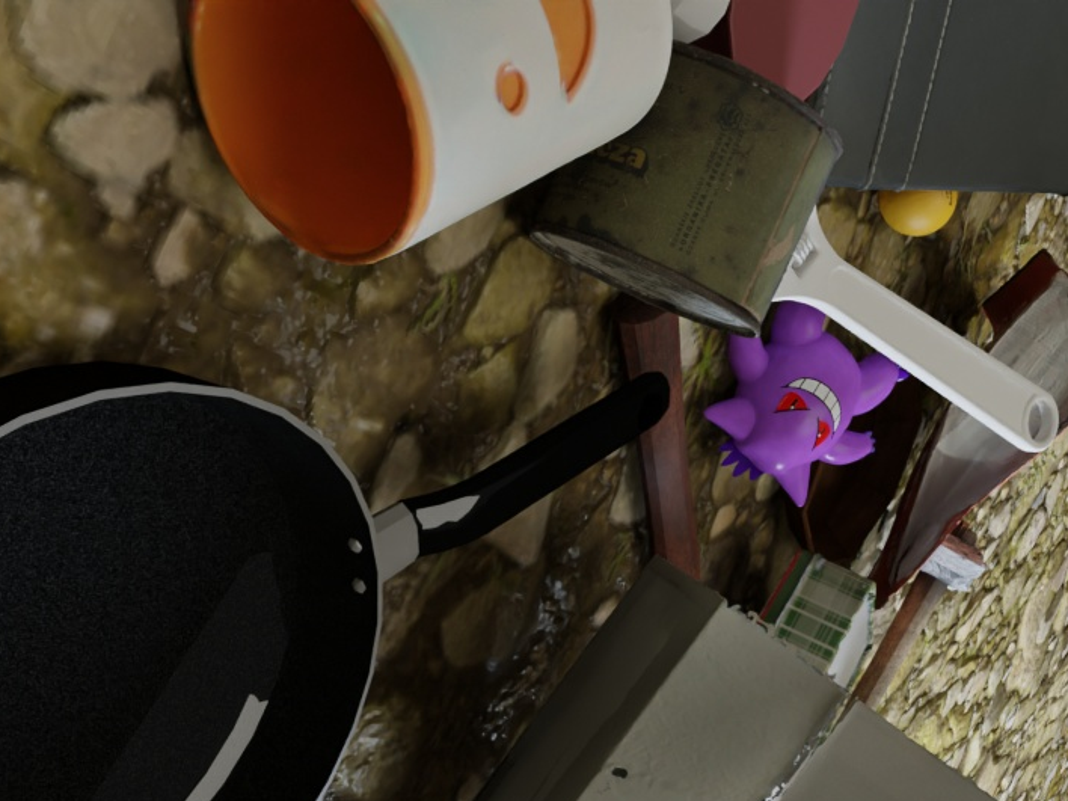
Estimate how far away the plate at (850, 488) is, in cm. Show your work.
Edges: (917, 382), (806, 551)
True span parallel to the image plane ≈ 11.6 cm
Span in the image = √((917 − 806)² + (551 − 382)²) = 202 px
Focal length ≈ 1380 px
Distance = focal length × true span ÷ span in the image = 1380 × 11.6 ÷ 202 = 79.2 cm
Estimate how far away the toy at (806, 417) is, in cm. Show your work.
Edges: (823, 314), (737, 475)
True span parallel to the image plane ≈ 8.8 cm
Span in the image = √((823 − 737)² + (475 − 314)²) = 183 px
Distance = focal length × true span ÷ span in the image = 1380 × 8.8 ÷ 183 = 66.4 cm
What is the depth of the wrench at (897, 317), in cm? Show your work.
Edges: (791, 254), (1044, 450)
True span parallel to the image plane ≈ 15.1 cm
Span in the image = √((1044 − 791)² + (450 − 254)²) = 320 px
Distance = focal length × true span ÷ span in the image = 1380 × 15.1 ÷ 320 = 65.1 cm
